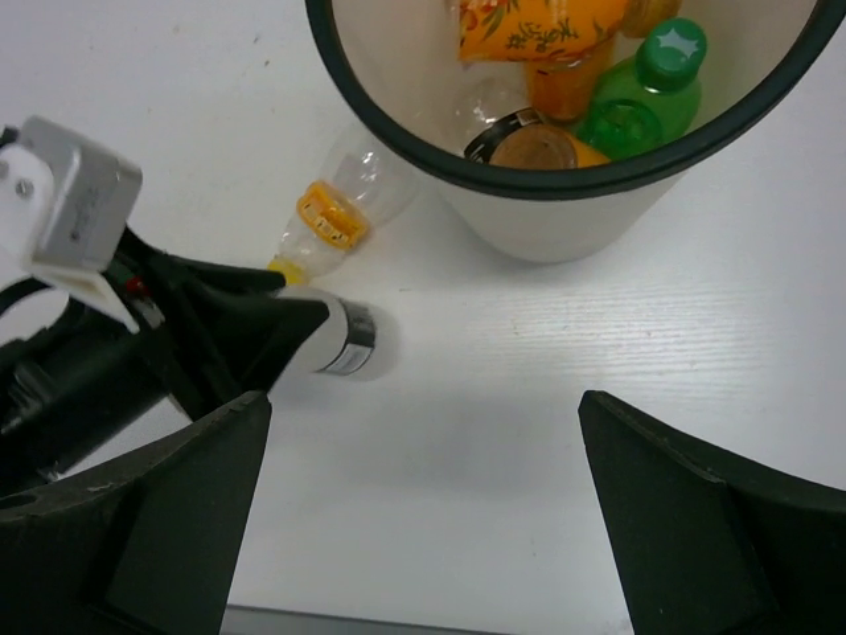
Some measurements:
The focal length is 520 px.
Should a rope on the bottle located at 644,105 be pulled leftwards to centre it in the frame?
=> yes
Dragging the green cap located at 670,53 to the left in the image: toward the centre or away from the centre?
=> toward the centre
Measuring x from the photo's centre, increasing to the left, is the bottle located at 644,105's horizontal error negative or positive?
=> negative
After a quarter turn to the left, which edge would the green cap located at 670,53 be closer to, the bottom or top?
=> top
